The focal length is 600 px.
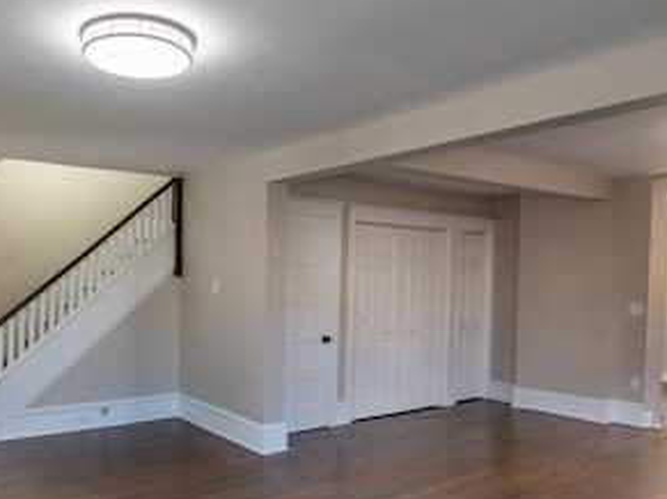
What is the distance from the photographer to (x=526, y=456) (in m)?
5.34

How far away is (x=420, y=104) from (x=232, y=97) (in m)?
1.08

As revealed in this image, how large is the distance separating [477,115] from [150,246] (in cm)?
359

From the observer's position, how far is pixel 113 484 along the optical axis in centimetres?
391

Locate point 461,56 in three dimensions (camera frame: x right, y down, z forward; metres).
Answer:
(0.52, -0.85, 2.95)

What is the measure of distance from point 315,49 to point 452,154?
8.65 ft

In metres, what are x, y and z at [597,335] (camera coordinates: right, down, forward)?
(2.62, 0.94, 6.90)

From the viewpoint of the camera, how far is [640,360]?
6.79m

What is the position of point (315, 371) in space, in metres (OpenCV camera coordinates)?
(-0.23, 1.22, 5.89)

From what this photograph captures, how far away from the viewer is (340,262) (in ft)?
20.4

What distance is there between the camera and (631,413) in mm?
6738

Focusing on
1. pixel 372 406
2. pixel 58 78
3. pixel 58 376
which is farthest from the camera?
pixel 372 406

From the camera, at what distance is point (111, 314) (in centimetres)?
554

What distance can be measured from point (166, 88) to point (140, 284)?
3046mm

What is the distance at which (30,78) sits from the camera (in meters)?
2.91

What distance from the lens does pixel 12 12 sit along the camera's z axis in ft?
7.16

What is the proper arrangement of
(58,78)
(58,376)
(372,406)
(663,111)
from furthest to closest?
1. (372,406)
2. (58,376)
3. (663,111)
4. (58,78)

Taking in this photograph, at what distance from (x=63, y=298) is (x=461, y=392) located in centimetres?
490

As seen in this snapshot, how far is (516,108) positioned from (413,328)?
13.2 feet

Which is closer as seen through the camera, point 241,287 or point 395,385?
point 241,287

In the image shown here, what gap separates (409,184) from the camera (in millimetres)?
6746

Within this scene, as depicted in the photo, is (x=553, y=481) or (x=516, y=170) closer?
(x=553, y=481)

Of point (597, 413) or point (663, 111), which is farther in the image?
point (597, 413)
